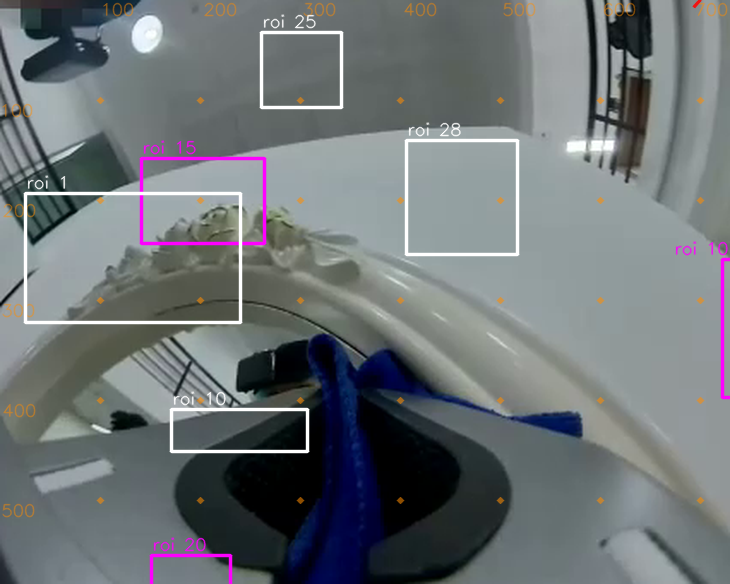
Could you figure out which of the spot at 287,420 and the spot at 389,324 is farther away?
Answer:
The spot at 389,324.
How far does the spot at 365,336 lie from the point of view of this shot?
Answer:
0.13m.
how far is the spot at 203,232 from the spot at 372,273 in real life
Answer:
0.16m.
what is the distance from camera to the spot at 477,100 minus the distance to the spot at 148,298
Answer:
2.44m.
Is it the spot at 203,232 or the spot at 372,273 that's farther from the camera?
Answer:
The spot at 203,232.
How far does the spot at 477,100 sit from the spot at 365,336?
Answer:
3.77m.
